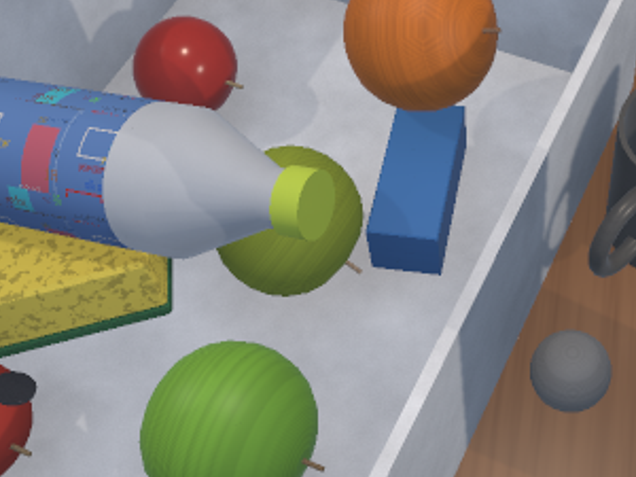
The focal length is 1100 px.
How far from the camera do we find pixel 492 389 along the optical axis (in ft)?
1.791

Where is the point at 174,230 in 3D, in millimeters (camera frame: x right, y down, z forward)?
(-58, -4, 469)

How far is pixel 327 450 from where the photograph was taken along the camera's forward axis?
542 millimetres

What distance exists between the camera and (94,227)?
488mm

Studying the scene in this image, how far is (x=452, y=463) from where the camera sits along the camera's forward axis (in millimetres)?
514

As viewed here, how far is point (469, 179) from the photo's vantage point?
61.7cm

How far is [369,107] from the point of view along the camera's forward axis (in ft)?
2.150

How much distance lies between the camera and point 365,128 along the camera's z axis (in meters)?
0.647

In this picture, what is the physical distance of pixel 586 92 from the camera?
1.680 feet

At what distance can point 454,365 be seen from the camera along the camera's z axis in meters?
0.449
